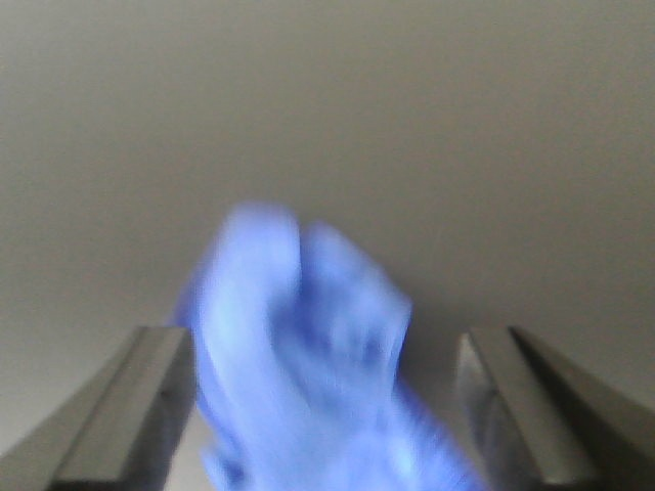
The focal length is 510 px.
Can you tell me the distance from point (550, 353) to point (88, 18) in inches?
13.76

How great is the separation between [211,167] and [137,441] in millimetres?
221

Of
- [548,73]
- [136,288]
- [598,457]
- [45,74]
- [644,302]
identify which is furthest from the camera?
[45,74]

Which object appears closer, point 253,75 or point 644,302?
point 644,302

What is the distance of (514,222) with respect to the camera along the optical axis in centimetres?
25.4

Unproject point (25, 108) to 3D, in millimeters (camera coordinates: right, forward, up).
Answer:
(-182, 312, 73)

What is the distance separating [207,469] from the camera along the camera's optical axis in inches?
8.99

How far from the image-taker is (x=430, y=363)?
23.4 cm

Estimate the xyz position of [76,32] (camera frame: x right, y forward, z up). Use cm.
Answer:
(-16.1, 33.2, 12.8)

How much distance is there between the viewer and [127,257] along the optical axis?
0.27 metres

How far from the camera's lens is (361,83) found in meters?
0.29

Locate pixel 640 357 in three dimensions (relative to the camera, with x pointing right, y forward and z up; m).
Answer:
(0.139, 0.226, -0.057)

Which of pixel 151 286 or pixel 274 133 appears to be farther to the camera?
pixel 274 133

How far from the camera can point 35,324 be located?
259 millimetres

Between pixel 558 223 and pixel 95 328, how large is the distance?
23.5 cm

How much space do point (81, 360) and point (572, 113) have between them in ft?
0.92

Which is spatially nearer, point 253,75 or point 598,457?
point 598,457

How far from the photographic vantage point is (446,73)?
291mm

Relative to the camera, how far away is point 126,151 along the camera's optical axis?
29.3 cm

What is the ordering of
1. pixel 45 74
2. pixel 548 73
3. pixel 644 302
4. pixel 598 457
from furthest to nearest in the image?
pixel 45 74
pixel 548 73
pixel 644 302
pixel 598 457

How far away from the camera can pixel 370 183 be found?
0.27 m

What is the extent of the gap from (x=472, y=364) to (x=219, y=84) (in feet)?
0.83

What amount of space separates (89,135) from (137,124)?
0.094 ft
